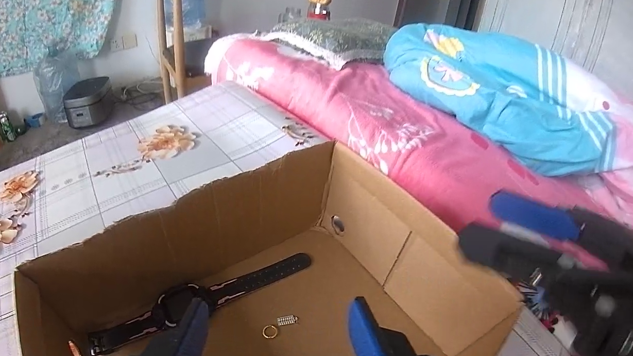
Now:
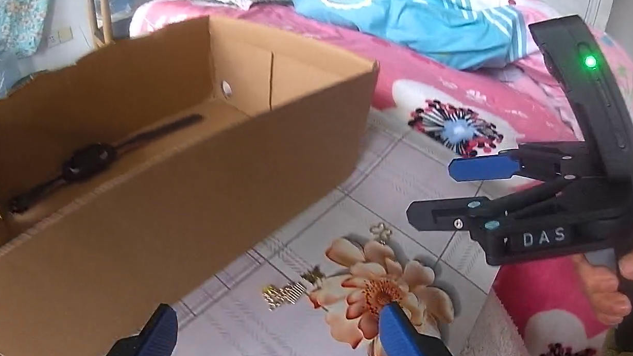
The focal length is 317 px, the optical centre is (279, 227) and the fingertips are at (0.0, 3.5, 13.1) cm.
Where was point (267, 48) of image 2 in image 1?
[404, 219]
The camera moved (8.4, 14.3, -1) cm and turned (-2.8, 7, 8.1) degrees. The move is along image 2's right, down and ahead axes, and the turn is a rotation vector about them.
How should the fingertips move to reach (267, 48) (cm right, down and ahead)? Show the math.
Match in image 1: (404, 219)
Lens distortion: too large to triangulate
Depth ≈ 27.1 cm
Right of the camera ≈ -1.2 cm
Down from the camera ≈ -17.3 cm
Offset = (right, down, depth) - fingertips = (-1.2, -17.3, 27.1) - (0.0, 3.5, 13.1) = (-1.2, -20.8, 14.0) cm
If I closed now, would that point be between the fingertips? no
